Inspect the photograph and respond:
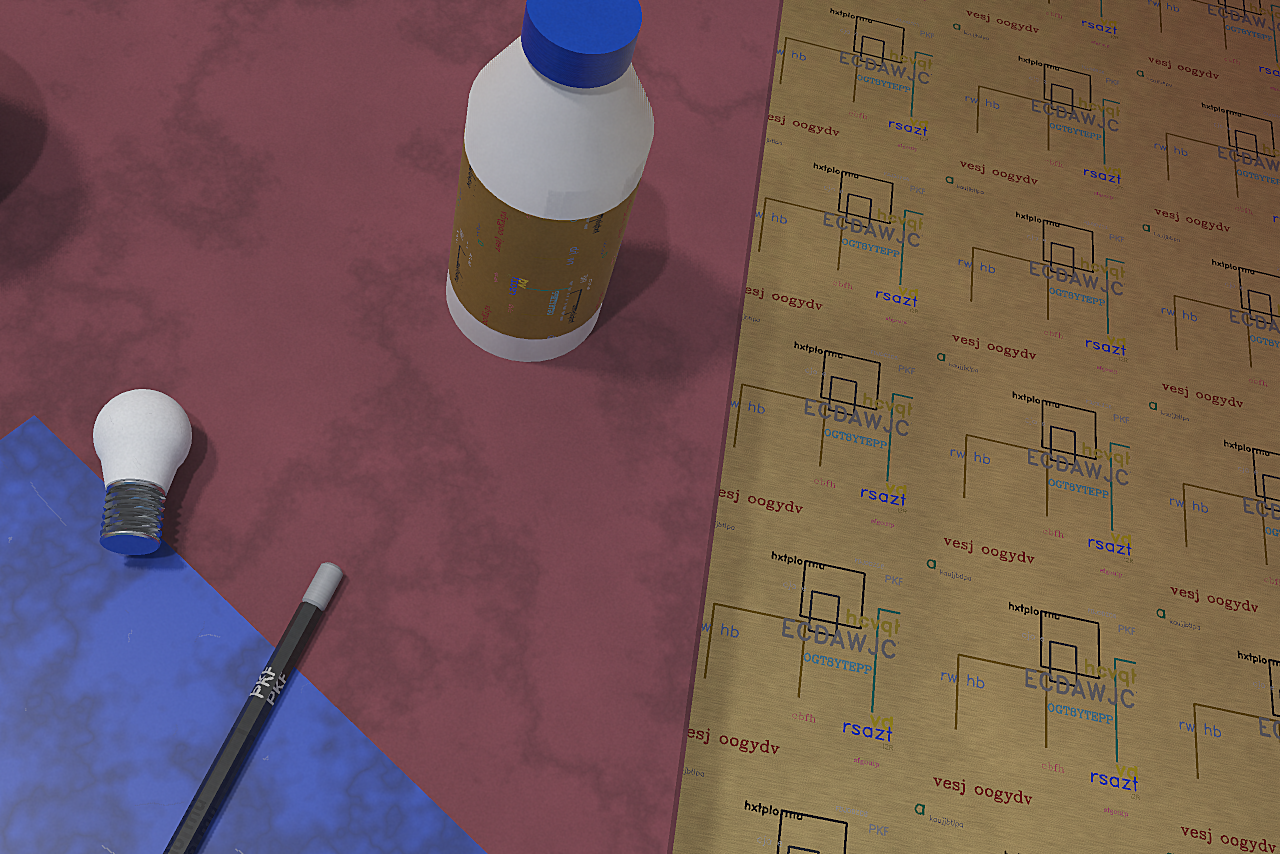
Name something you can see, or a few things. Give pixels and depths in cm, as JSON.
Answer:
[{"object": "bulb", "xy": [138, 466], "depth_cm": 39.8}]

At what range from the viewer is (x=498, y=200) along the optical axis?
393 millimetres

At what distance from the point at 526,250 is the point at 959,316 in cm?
110.9

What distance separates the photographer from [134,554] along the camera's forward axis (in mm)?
403

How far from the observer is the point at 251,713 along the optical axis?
38.9 centimetres

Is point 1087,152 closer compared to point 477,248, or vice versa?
point 477,248

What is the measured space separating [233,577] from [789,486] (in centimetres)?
94.7

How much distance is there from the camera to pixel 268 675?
394 millimetres

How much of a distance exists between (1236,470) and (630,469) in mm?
1155

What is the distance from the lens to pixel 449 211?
486 millimetres

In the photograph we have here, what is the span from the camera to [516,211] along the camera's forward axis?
0.393 metres

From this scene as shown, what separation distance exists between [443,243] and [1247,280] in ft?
4.293

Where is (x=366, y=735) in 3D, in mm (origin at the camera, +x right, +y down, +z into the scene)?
(-79, 89, 399)

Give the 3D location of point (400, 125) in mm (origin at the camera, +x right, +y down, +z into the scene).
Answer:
(-86, -108, 499)

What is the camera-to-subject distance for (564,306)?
1.433 feet

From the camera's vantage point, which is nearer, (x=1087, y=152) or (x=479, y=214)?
(x=479, y=214)

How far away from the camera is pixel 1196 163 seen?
161.7 centimetres

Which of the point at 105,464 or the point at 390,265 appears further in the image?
the point at 390,265
